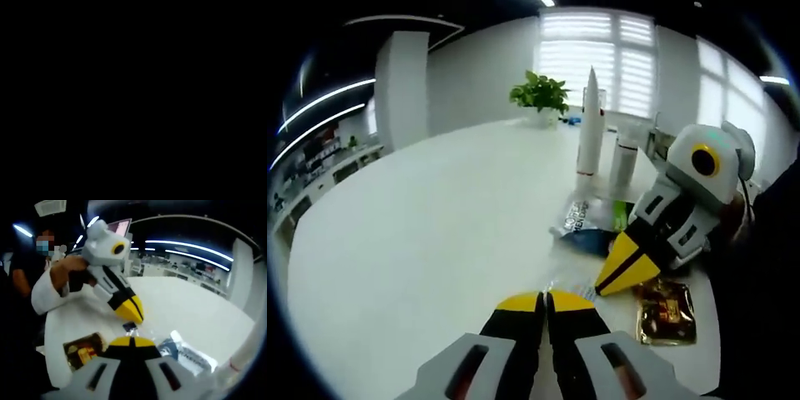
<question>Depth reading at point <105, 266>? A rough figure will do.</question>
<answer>roughly 6 inches</answer>
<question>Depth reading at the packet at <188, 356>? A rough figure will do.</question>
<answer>roughly 3 inches</answer>
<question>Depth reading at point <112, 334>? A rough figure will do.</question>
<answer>roughly 5 inches</answer>
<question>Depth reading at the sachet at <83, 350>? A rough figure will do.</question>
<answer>roughly 3 inches</answer>
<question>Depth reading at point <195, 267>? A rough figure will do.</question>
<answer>roughly 137 inches</answer>
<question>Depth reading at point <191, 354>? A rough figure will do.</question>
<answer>roughly 4 inches</answer>
